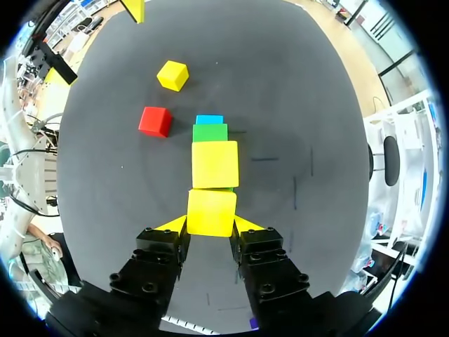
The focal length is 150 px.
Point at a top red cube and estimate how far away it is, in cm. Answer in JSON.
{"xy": [155, 124], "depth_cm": 15.7}
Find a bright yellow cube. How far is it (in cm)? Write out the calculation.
Position in the image: (214, 158)
Edges: (214, 141), (215, 187)
Size in the image = √((215 - 214)² + (187 - 141)²) = 46 px
Actual size ≈ 3.0 cm
Depth = focal length × actual size / size in the image = 150 × 3.0 / 46 = 9.8 cm
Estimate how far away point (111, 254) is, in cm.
17.5
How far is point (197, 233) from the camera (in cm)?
9.2
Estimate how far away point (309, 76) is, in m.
0.187
